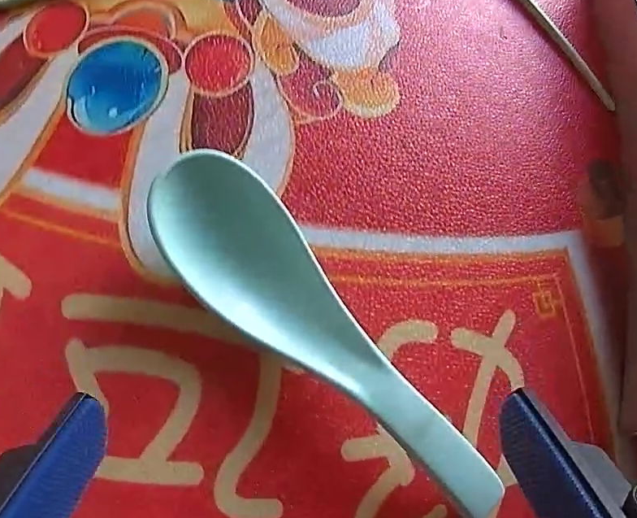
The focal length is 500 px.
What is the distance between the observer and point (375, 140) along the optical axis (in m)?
0.173

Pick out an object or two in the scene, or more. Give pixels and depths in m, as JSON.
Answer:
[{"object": "smooth mint-green spoon", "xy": [271, 298], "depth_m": 0.139}]

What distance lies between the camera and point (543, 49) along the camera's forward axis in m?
0.214

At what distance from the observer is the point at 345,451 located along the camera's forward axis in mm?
144

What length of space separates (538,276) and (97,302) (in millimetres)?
154

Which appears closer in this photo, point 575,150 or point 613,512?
point 613,512

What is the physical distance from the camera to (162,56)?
16.0 cm

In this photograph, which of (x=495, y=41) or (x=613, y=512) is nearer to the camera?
(x=613, y=512)

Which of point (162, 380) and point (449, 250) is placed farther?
point (449, 250)

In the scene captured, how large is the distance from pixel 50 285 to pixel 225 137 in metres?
0.073

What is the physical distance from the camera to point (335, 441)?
0.144 metres

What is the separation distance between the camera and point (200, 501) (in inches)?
5.12

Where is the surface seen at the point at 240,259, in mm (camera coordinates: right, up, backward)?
(-22, 0, -139)

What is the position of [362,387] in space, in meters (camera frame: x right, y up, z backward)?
(0.012, -0.035, -0.133)

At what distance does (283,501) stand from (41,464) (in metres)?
0.078

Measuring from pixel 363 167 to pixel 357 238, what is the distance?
26 millimetres

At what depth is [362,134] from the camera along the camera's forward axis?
0.566 feet

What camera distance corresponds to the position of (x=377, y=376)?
0.134 m
